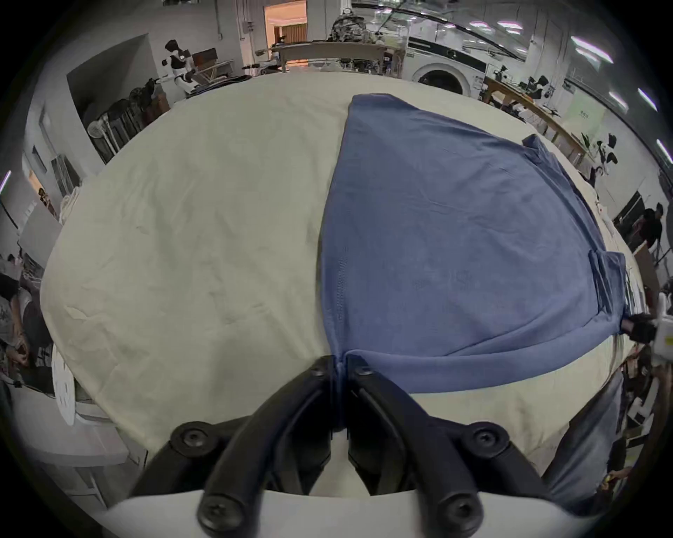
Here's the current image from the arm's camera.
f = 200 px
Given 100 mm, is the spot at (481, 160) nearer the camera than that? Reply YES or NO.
NO.

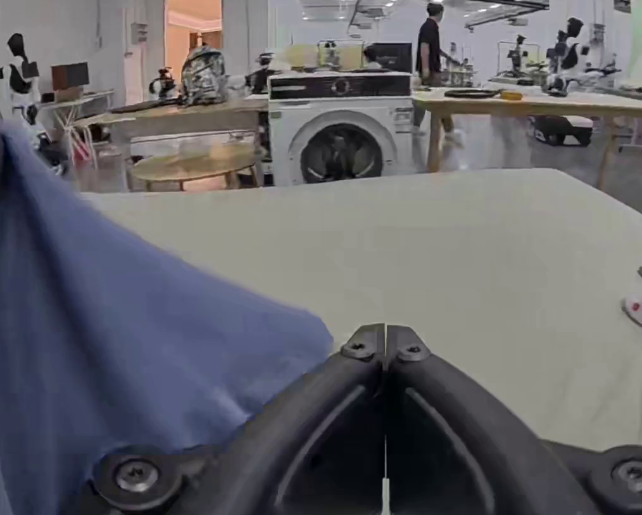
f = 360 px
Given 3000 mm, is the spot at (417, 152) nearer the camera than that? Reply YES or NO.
YES.

